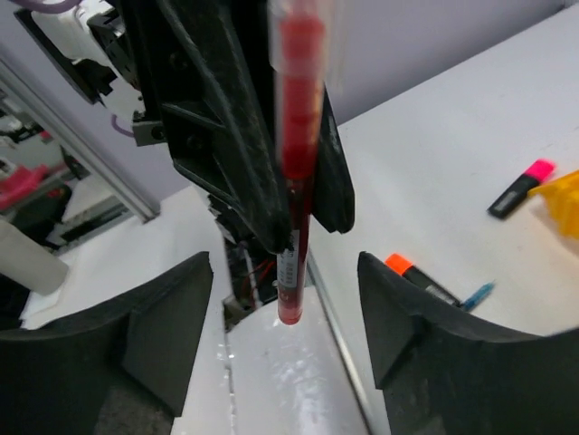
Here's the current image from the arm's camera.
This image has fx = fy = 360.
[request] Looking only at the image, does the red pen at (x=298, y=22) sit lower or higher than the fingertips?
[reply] Higher.
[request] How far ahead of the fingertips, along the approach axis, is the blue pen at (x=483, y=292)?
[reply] About 111 mm.
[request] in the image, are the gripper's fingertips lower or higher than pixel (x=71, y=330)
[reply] Higher.
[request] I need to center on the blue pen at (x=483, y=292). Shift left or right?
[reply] Right.
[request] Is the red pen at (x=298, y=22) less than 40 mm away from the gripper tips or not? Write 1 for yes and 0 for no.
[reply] 0
